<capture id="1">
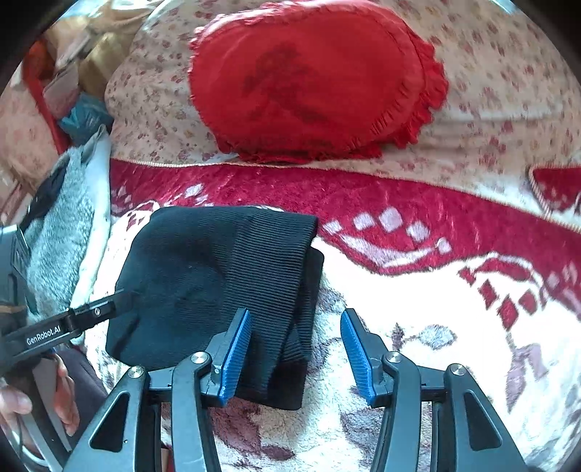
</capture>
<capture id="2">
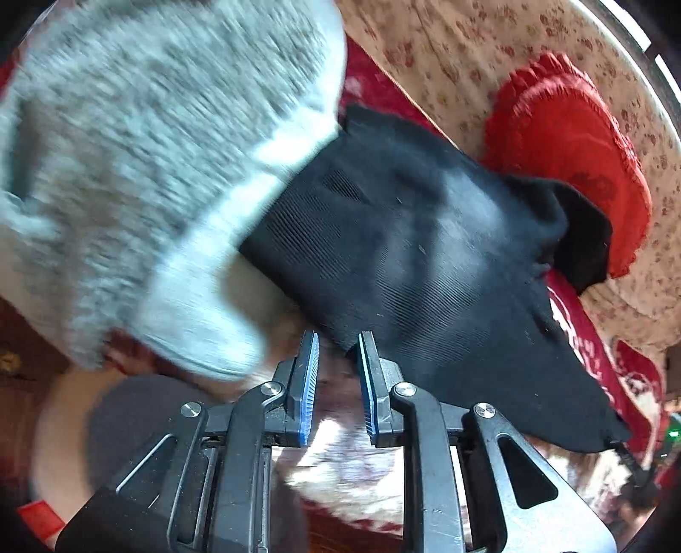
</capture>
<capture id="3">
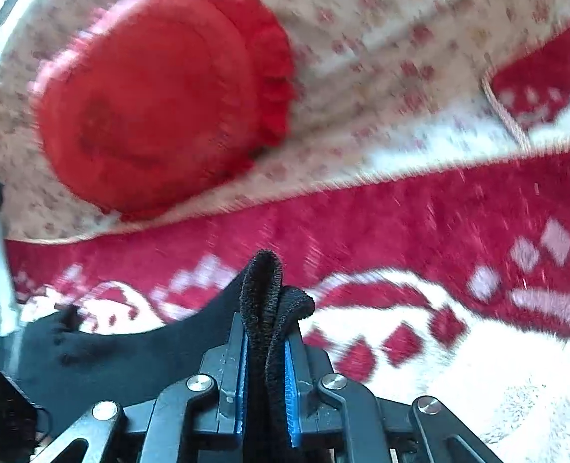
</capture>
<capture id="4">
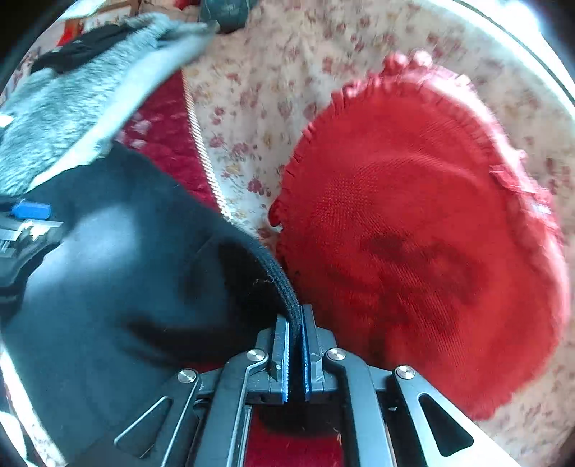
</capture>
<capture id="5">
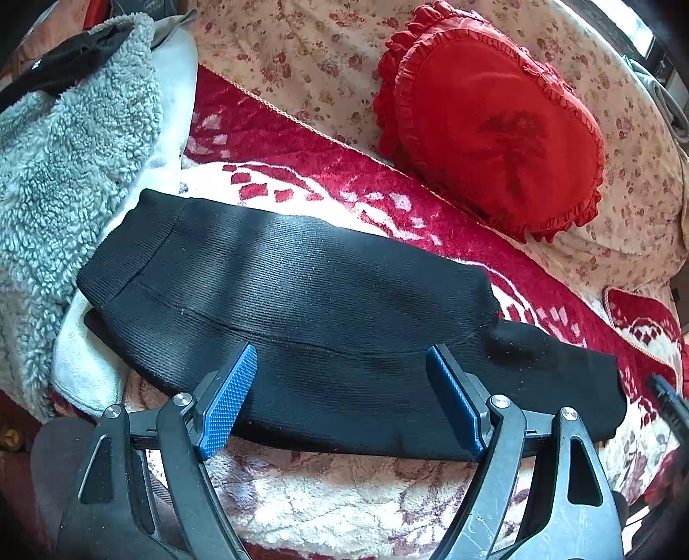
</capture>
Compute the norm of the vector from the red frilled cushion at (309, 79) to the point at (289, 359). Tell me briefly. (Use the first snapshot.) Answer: Straight line: 13 inches.
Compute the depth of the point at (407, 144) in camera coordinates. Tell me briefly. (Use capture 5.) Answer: It's about 13 inches away.
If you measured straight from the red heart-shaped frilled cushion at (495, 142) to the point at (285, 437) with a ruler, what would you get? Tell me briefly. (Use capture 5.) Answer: 15 inches or so.
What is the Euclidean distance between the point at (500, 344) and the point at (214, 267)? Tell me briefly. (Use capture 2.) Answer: Straight line: 8 inches.
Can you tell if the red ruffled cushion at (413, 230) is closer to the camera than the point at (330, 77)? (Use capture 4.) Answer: Yes
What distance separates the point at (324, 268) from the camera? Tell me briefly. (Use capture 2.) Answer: 6 inches.
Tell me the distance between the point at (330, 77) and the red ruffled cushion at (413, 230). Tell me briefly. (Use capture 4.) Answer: Close to 12 inches.
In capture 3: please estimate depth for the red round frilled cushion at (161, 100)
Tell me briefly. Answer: Roughly 12 inches.
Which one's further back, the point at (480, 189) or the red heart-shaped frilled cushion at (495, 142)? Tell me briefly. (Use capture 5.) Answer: The more distant is the point at (480, 189).
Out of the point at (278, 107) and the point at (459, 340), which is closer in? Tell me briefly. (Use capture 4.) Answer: Pretty sure it's the point at (459, 340).
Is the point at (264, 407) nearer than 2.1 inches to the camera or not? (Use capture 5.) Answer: No
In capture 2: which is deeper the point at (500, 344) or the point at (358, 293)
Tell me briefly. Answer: The more distant is the point at (500, 344).
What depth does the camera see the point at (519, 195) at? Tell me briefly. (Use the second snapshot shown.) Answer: The camera is 10 inches from the point at (519, 195).
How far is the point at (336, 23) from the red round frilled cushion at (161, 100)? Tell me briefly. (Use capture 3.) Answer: I'd say 9 inches.
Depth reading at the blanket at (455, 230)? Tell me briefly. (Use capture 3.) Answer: The depth is 7 inches.
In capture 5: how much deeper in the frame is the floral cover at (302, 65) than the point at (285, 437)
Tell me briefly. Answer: Just about 9 inches.
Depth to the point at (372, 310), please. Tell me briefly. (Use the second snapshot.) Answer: It's roughly 6 inches from the lens.
